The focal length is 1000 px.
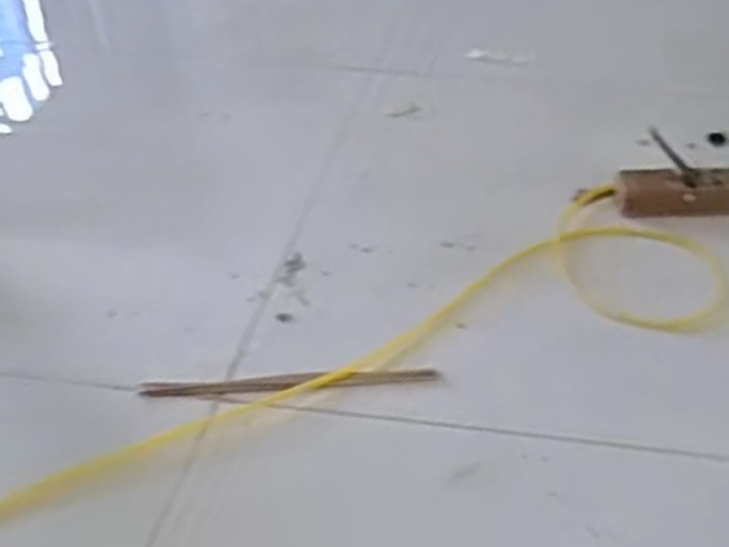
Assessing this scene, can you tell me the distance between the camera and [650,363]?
1.141 metres

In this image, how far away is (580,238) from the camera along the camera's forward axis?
1261 millimetres

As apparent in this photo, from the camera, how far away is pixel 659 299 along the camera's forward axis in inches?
46.86

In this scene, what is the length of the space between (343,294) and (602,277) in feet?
1.048

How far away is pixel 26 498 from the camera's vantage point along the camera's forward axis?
3.413 ft

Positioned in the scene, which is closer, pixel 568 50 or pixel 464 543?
pixel 464 543

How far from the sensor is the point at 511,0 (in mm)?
1898

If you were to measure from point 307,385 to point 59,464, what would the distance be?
0.268 metres

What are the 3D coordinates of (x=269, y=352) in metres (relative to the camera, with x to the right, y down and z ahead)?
(-0.107, 0.091, 1.162)

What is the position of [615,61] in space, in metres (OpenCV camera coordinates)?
(0.469, -0.396, 1.839)

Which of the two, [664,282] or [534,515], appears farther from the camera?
[664,282]

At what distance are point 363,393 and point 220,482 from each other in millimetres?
185

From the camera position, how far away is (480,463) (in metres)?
1.021

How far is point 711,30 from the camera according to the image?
5.915ft

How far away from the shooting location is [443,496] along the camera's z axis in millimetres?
989

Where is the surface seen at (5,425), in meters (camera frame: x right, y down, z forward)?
(-0.382, 0.164, 1.120)

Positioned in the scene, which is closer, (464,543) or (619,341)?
(464,543)

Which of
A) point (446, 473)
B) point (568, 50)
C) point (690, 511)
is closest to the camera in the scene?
point (690, 511)

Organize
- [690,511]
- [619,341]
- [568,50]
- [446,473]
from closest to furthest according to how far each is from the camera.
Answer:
[690,511] → [446,473] → [619,341] → [568,50]

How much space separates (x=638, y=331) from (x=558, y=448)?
0.238 meters

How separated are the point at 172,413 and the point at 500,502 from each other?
0.373 m

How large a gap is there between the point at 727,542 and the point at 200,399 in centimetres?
57.0

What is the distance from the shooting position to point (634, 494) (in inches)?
36.98
